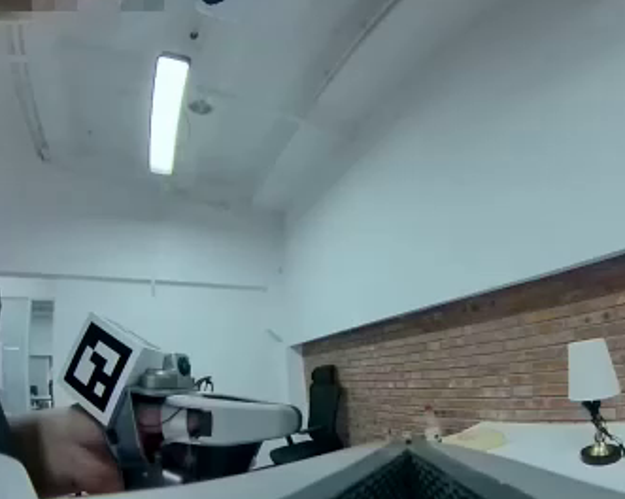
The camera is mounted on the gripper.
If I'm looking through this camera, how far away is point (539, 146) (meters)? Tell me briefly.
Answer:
From the viewpoint of this photo, point (539, 146) is 1.01 m away.
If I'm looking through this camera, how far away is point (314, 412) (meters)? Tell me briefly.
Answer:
From the viewpoint of this photo, point (314, 412) is 2.44 m away.
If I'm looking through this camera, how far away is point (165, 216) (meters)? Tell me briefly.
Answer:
From the viewpoint of this photo, point (165, 216) is 3.47 m away.
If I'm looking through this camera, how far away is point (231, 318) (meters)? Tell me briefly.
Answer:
From the viewpoint of this photo, point (231, 318) is 3.32 m away.
